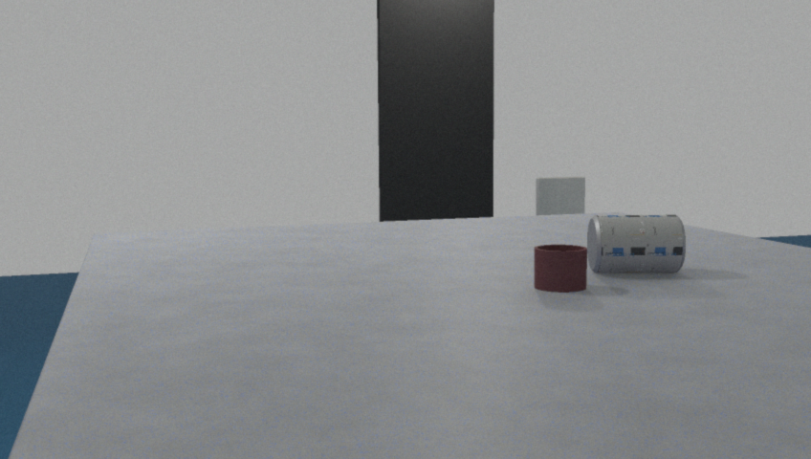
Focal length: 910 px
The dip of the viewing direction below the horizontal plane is 7°.
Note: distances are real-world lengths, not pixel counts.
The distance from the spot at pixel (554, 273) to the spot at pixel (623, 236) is 6 in.
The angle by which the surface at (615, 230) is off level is 56°.
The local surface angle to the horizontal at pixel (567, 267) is 90°.
